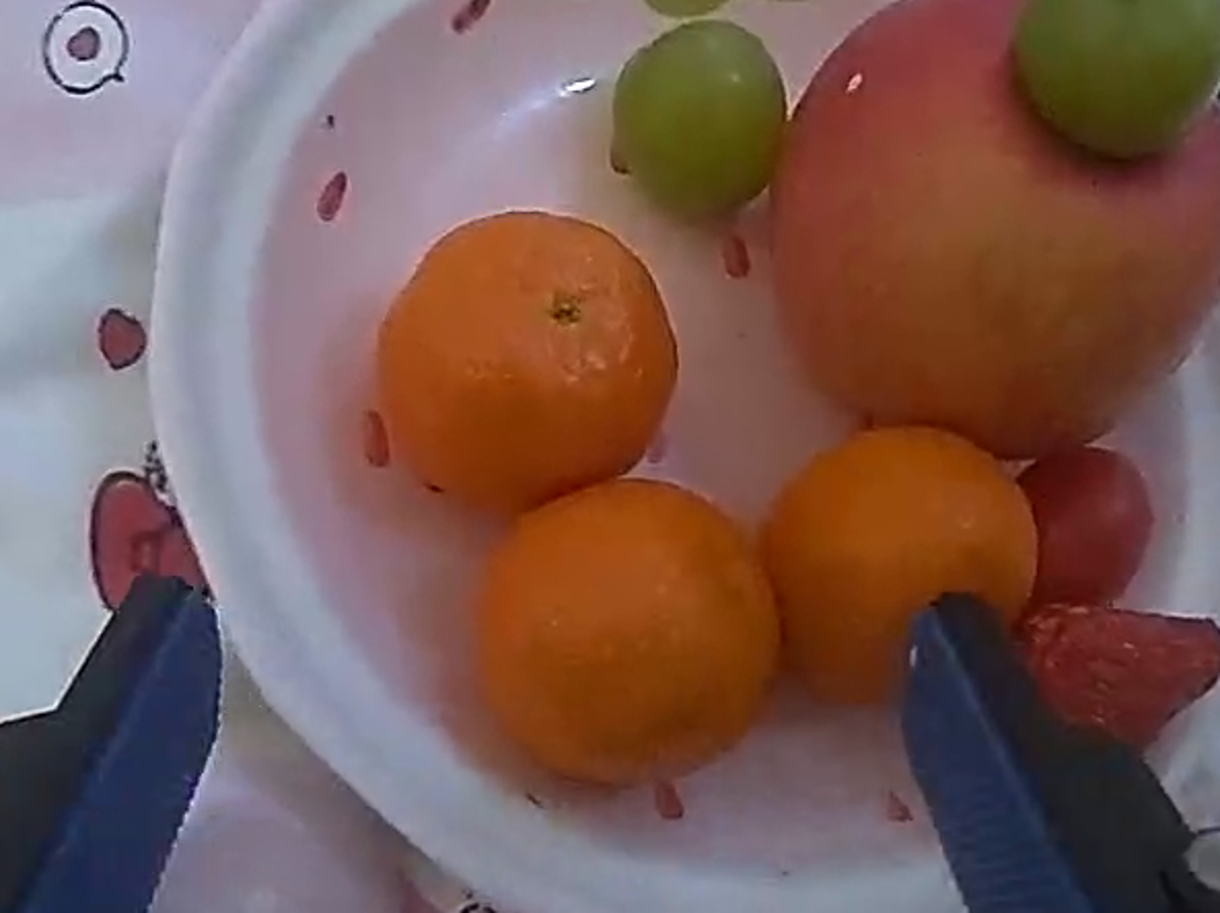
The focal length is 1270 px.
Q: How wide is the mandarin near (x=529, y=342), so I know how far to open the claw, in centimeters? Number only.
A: 4.3
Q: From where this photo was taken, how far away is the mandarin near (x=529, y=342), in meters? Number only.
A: 0.171
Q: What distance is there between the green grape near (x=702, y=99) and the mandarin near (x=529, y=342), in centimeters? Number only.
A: 6.4
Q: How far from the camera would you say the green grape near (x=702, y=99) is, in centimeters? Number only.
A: 21.3
